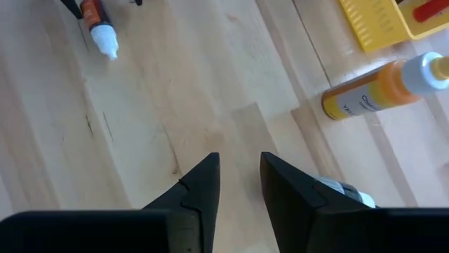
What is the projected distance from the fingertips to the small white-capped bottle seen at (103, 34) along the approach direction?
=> 93 mm.
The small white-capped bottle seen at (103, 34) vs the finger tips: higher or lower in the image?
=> Higher.
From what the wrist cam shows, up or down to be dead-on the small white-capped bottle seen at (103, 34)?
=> Up.
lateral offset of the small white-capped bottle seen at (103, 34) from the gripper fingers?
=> 103 mm left.
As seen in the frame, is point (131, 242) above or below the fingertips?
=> Below.
